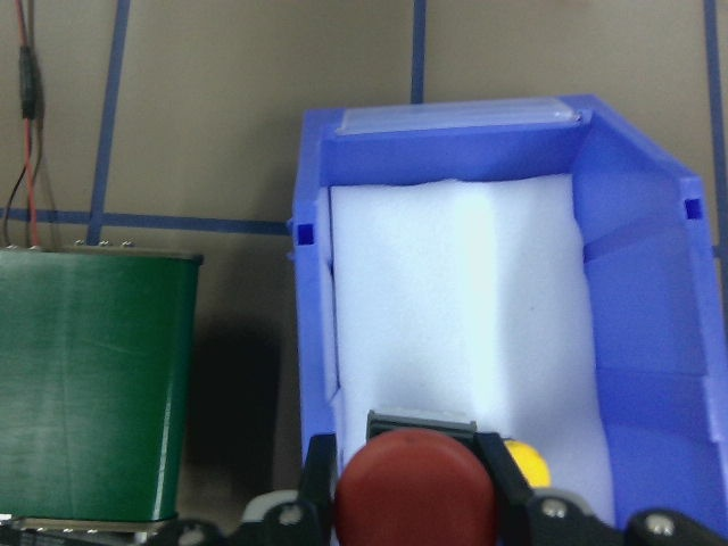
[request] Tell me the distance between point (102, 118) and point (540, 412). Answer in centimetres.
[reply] 38.6 centimetres
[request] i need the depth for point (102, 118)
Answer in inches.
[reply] 15.9 inches
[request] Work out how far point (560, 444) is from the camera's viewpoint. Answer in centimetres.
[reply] 35.3 centimetres
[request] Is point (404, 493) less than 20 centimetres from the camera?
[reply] yes
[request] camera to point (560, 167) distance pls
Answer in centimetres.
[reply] 37.6 centimetres
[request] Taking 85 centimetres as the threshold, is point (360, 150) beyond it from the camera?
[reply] no
